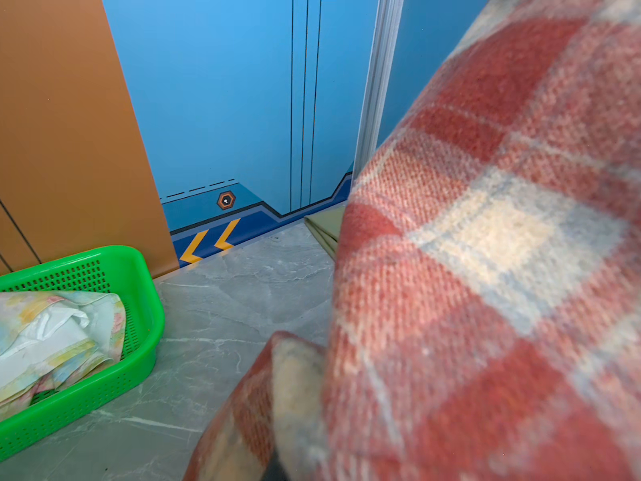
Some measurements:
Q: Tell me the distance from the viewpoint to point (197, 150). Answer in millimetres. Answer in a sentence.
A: Point (197, 150) sits 535 millimetres from the camera.
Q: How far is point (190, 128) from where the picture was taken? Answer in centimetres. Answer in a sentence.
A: In camera coordinates, point (190, 128) has a depth of 50.8 centimetres.
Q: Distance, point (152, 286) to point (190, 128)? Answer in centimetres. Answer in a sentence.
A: Measured in 3D, the distance from point (152, 286) to point (190, 128) is 28.1 centimetres.
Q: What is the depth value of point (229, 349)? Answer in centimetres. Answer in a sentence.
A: Relative to the camera, point (229, 349) sits at a depth of 46.9 centimetres.
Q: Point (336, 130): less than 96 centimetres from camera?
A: Yes
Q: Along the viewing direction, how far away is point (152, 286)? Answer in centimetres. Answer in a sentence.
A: The range from the camera to point (152, 286) is 43.2 centimetres.
